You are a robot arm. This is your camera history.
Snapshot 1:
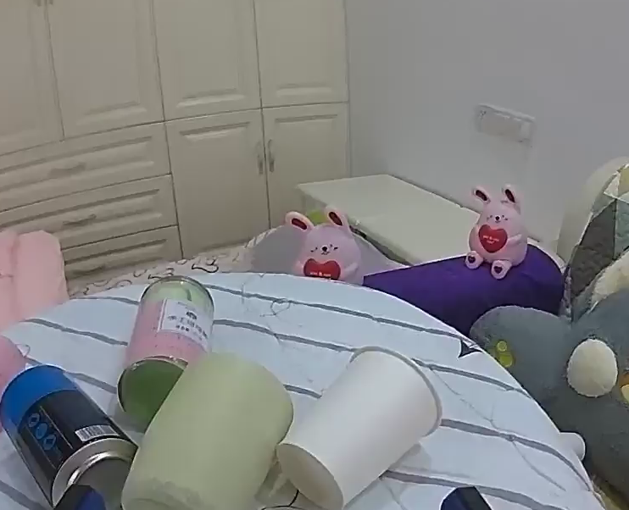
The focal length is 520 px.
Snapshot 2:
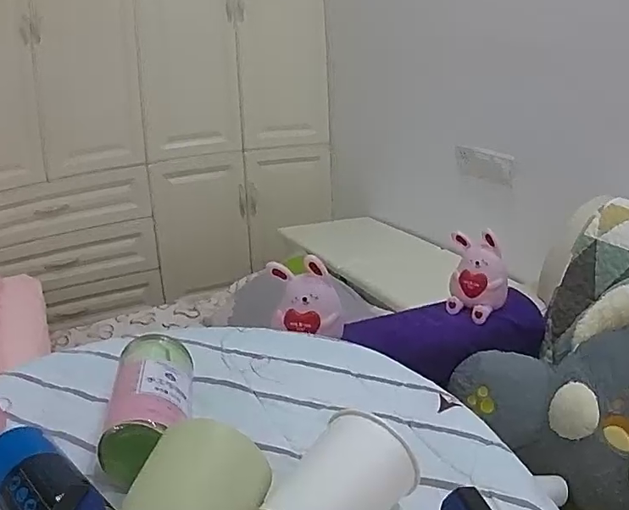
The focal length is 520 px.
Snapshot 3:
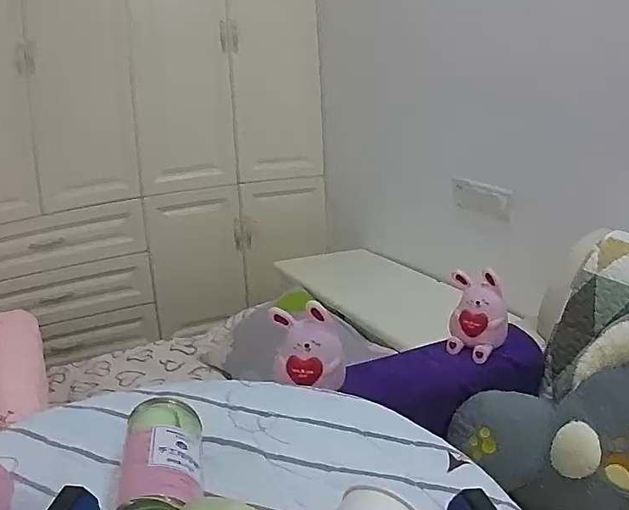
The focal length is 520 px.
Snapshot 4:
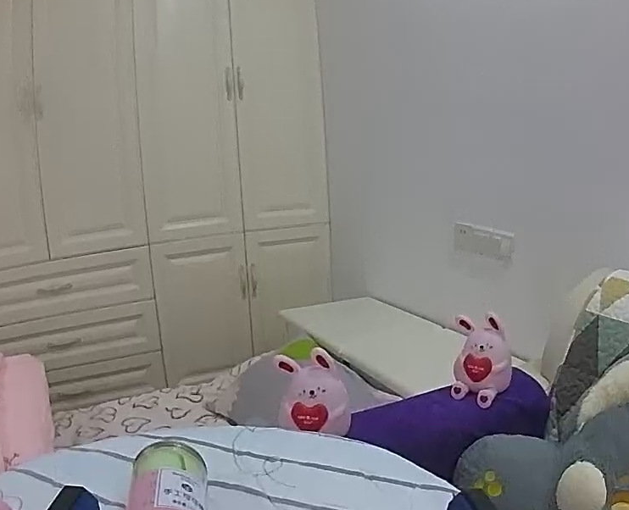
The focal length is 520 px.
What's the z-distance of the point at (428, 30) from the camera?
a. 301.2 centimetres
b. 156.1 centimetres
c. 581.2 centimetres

b

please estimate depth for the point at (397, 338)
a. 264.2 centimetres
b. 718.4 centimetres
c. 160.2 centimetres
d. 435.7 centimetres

c

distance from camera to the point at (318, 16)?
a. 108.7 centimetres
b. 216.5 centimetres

b

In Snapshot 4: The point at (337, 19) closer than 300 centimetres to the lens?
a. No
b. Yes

b

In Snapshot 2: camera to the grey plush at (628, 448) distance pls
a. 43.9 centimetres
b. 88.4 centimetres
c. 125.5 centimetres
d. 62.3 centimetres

d

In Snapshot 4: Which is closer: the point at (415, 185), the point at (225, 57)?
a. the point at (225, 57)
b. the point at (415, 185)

b

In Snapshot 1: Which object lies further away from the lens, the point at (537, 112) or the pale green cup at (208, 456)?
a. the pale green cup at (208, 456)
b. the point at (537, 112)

b

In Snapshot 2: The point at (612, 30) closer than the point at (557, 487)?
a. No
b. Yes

a

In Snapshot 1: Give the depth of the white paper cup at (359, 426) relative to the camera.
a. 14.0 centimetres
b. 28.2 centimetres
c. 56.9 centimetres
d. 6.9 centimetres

b

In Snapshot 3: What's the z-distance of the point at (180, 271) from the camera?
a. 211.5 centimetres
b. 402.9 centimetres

a

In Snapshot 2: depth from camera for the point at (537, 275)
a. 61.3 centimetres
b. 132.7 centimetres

b

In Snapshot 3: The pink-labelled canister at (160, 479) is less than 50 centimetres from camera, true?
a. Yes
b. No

a

